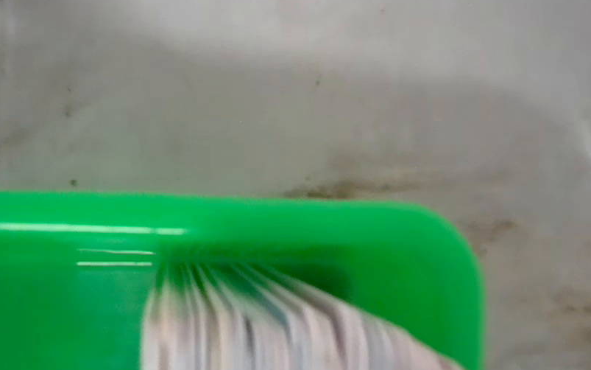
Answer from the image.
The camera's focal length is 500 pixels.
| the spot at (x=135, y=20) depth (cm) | 10.3 |
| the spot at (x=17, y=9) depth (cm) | 10.2 |
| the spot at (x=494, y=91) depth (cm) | 10.6 |
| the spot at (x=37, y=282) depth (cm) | 9.6 |
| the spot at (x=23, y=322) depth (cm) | 9.5 |
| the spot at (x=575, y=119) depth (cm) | 10.6 |
